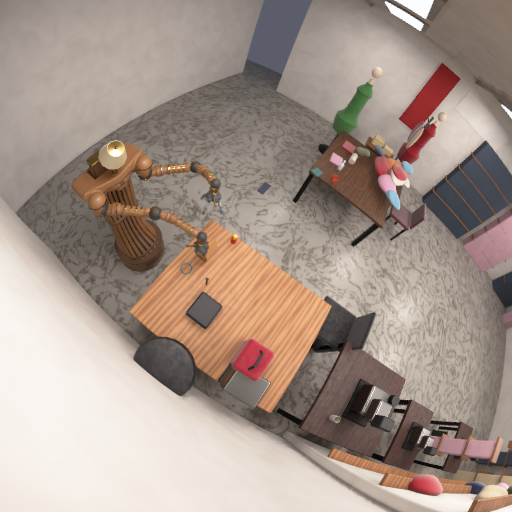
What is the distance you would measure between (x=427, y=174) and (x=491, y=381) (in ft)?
19.23

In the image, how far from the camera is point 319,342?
2708 millimetres

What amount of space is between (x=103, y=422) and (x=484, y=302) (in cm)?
787.3

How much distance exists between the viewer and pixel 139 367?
1341mm

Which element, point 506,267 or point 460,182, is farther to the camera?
point 506,267

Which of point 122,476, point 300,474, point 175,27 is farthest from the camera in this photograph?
point 175,27

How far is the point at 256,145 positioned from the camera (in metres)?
4.04

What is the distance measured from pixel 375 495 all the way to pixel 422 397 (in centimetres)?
310.1

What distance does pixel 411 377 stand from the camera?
115.67 inches

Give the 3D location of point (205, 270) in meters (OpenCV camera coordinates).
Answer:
(-0.456, 0.131, 2.101)

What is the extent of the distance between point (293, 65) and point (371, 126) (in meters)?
2.44

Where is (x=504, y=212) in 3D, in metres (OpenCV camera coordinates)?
(6.366, -1.114, 3.563)

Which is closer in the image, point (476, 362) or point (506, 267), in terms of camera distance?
point (476, 362)

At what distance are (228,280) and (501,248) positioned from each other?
716.4 centimetres

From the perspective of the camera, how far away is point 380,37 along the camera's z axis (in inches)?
112.69

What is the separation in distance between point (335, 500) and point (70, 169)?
4.92 meters

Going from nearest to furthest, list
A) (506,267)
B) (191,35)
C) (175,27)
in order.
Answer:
(175,27)
(191,35)
(506,267)

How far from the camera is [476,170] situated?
3.39 meters

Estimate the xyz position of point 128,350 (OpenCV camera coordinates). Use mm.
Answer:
(-997, 739, 1562)

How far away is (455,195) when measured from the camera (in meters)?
4.17

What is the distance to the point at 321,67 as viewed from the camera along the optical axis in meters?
4.15

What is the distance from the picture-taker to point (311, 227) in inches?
140.02

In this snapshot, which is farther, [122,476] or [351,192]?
[351,192]
